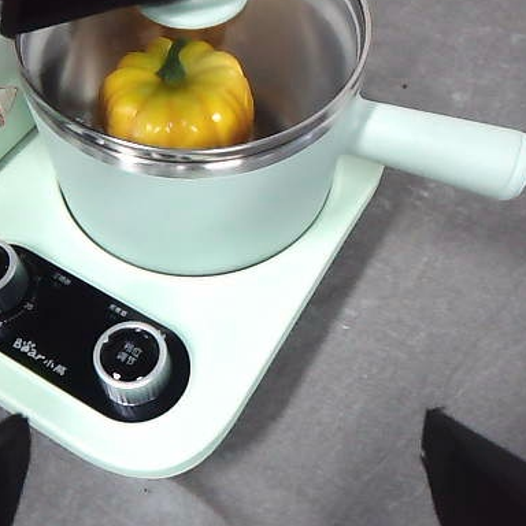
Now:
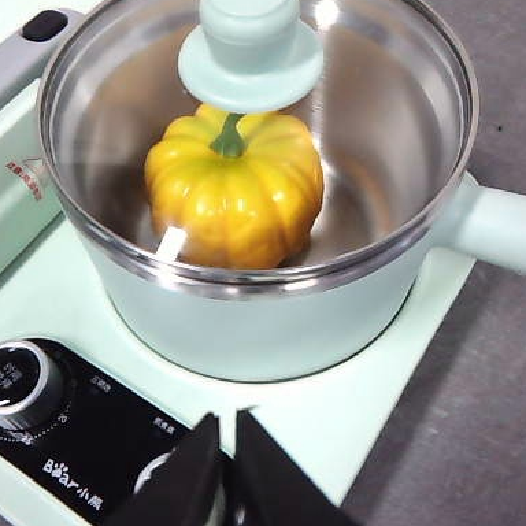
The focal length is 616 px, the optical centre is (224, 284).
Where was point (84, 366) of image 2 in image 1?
[46, 265]
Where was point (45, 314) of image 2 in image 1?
[10, 221]
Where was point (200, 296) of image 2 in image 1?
[152, 175]
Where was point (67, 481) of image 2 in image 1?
[35, 354]
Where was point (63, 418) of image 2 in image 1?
[29, 306]
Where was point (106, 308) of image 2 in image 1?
[65, 219]
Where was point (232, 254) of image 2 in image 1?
hidden
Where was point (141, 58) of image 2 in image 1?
out of view
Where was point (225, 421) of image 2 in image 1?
[170, 305]
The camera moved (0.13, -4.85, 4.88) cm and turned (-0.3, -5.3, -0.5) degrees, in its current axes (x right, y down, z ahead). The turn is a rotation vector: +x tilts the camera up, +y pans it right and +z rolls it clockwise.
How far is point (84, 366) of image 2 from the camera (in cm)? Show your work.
In image 1: (46, 265)
Lens distortion: small
Without the rotation = (46, 265) rotated by (0.3, 5.3, 0.5) degrees = (106, 261)
Disparity in y = 261 - 366 = -105 px
Pixels from centre = 261 - 284 = -23 px
Depth = (focal length * move down - pixels from centre * move ahead) / disparity = (616 * (-4.85) - (-23) * 4.88) / (-105) = (-2987.6 - (-112.24)) / (-105) = -2875.36 / (-105) = 27.4 cm
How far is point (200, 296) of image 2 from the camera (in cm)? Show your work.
In image 1: (152, 175)
Lens distortion: small
Without the rotation = (152, 175) rotated by (0.3, 5.3, 0.5) degrees = (210, 172)
Disparity in y = 172 - 296 = -124 px
Pixels from centre = 172 - 284 = -112 px
Depth = (focal length * move down - pixels from centre * move ahead) / disparity = (616 * (-4.85) - (-112) * 4.88) / (-124) = (-2987.6 - (-546.56)) / (-124) = -2441.04 / (-124) = 19.7 cm
